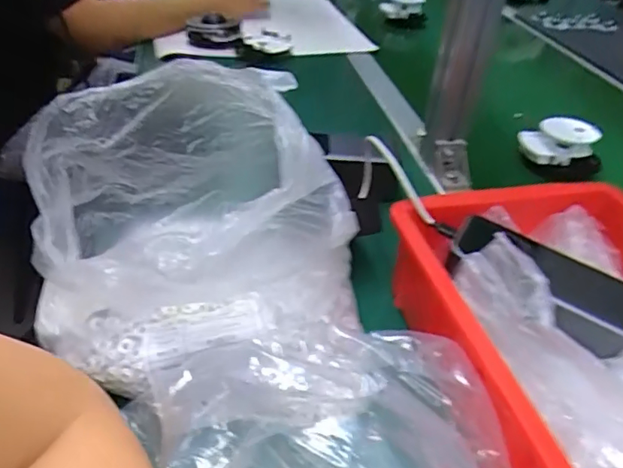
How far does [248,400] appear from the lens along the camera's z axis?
1.112 ft

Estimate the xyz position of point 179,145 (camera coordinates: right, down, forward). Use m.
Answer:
(-0.088, -0.059, 0.357)

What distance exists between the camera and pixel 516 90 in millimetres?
658

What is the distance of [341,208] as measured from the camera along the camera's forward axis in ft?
1.183

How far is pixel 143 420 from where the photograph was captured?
1.071ft

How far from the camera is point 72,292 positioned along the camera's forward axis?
0.349m

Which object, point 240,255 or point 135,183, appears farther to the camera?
point 135,183

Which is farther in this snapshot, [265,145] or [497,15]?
[497,15]

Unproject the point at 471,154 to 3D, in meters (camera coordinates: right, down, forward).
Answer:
(0.192, -0.096, 0.638)

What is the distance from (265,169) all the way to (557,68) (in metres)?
0.474

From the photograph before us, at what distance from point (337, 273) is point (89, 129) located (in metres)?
0.187

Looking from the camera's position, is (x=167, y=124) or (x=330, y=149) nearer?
(x=167, y=124)

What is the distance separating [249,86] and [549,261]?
23.1cm

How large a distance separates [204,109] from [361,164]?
210 mm

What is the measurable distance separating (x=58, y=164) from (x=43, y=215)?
0.158ft

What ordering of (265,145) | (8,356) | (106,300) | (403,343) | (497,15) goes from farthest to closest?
(497,15) > (265,145) > (106,300) > (403,343) > (8,356)

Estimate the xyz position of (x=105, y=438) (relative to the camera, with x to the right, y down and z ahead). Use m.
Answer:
(-0.102, 0.101, 0.264)

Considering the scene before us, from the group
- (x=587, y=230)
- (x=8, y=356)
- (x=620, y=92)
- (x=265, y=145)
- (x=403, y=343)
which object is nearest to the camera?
(x=8, y=356)

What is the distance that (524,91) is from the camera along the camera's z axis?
67.5 centimetres

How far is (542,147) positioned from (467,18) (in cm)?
18.1

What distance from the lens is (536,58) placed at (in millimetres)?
643

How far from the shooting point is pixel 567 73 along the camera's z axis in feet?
2.300

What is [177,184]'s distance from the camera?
39.6 cm
